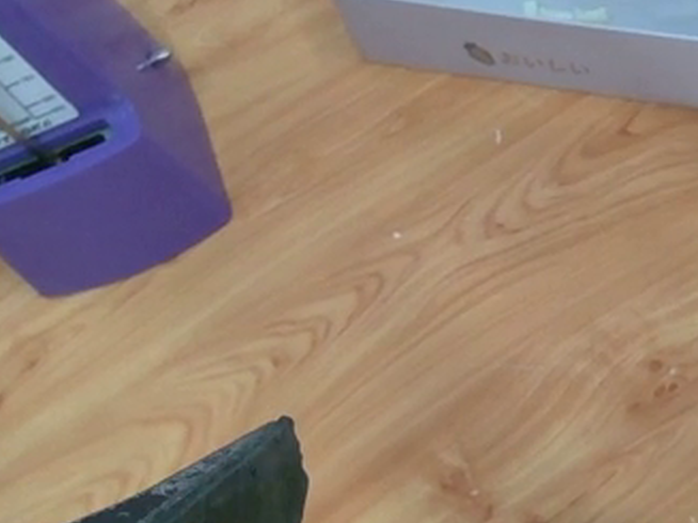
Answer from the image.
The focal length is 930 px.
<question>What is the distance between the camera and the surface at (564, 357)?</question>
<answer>About 0.367 metres.</answer>
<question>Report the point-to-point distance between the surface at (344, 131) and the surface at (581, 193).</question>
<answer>About 0.116 metres.</answer>
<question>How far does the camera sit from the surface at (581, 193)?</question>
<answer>About 0.395 metres.</answer>
